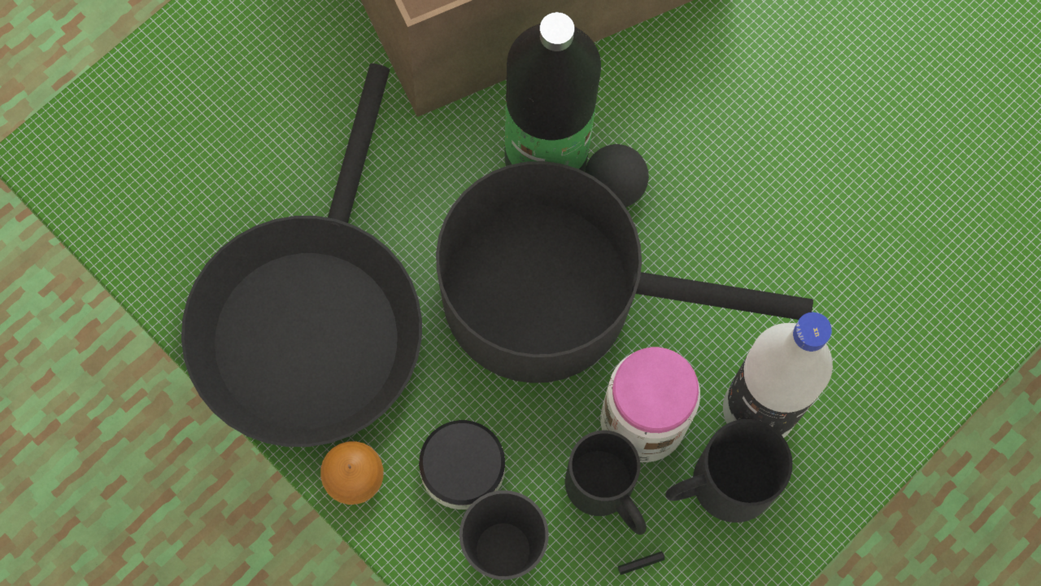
Of the bottle at column 782, row 373 and the pan at column 306, row 317, which has the smaller depth?
Answer:
bottle
camera-to-point at column 368, row 583 minus camera-to-point at column 916, row 280? Give it in metres. Number only.
Answer:
0.75
Estimate depth: the jar at column 651, row 401. Give it in metres. Number only.
Answer:
1.59
What's the distance from my viewpoint to the point at column 276, row 478? Give it in metres. Number only.
Answer:
2.57
From this vantage point, how far off is the point at column 640, row 167? Give it in metres. Number only.
Answer:
1.75
Hey, which is nearer the camera, the point at column 858, row 389 or the point at column 116, row 452?
Answer:
point at column 858, row 389
